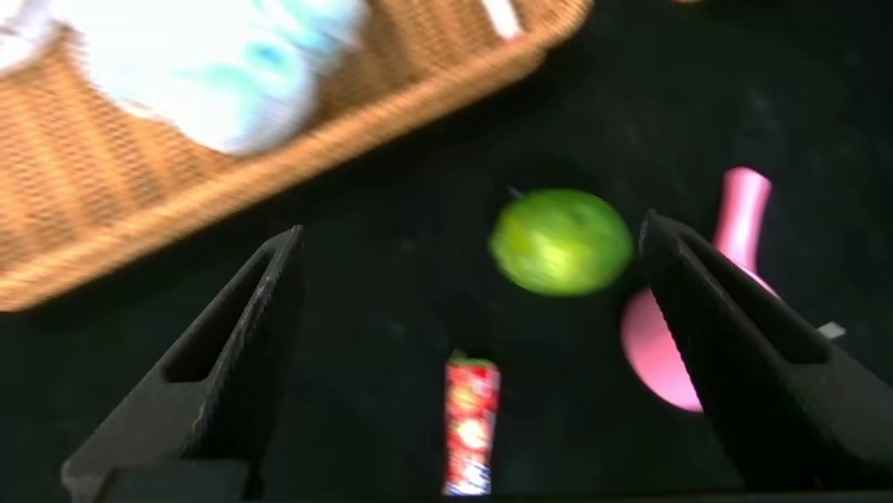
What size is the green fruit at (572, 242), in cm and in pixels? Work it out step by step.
Physical span ≈ 8.5 cm
Edges: (490, 242), (631, 242)
Span in the image = 631 − 490 = 141 px
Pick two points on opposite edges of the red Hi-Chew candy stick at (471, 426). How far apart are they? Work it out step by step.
Physical span ≈ 3.1 cm
Edges: (447, 426), (493, 427)
Span in the image = √((493 − 447)² + (427 − 426)²) = 46 px
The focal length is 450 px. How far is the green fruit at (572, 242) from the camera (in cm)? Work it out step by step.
Depth = focal length × physical span / span in the image = 450 × 8.5 / 141 = 27.1 cm
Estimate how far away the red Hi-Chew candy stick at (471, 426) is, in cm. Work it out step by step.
Depth = focal length × physical span / span in the image = 450 × 3.1 / 46 = 30.3 cm
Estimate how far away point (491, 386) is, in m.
0.298
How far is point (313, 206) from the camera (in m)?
0.295
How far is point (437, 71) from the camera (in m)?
0.289
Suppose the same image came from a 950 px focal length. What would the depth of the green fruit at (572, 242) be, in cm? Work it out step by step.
Depth = focal length × physical span / span in the image = 950 × 8.5 / 141 = 57.3 cm
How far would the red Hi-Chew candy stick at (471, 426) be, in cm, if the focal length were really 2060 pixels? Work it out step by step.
Depth = focal length × physical span / span in the image = 2060 × 3.1 / 46 = 138.8 cm
